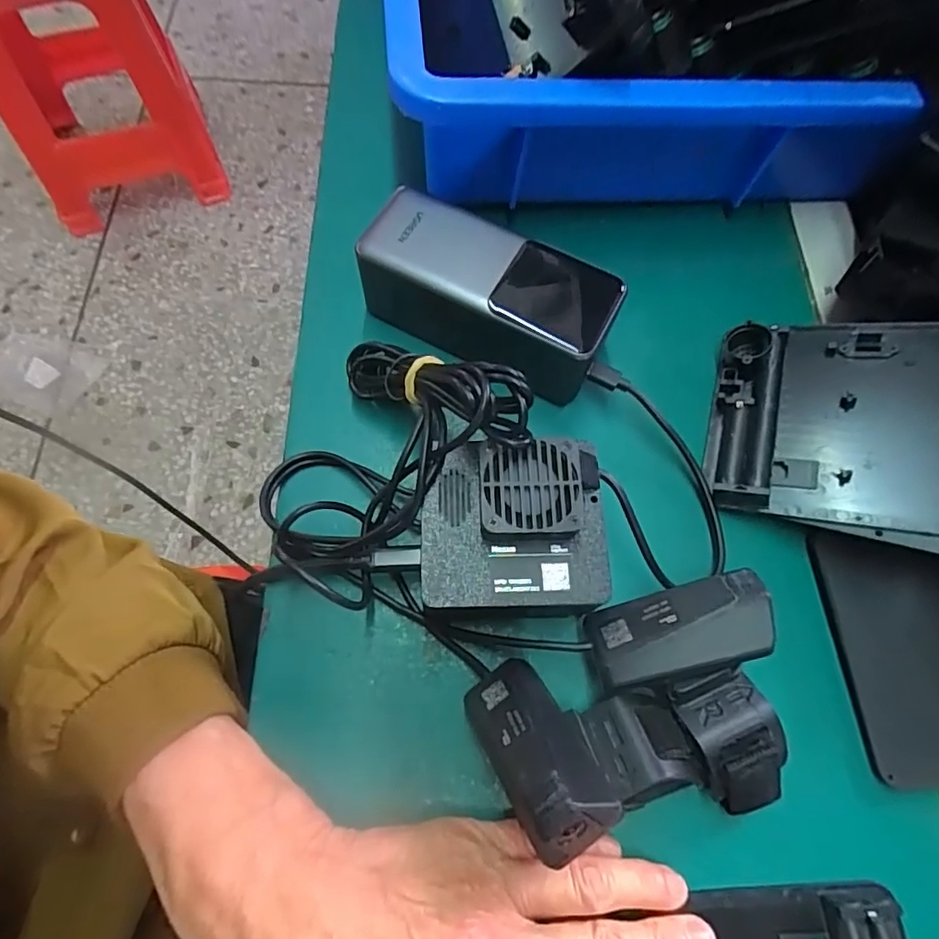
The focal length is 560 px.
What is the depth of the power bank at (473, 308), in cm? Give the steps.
Endpoints: (362, 235), (600, 348)
Real size ≈ 13.4 cm
Size in the image = sqrt((600 - 362)^2 + (348 - 235)^2) = 263 px
Distance = focal length * real size / size in the image = 560 * 13.4 / 263 = 28.5 cm
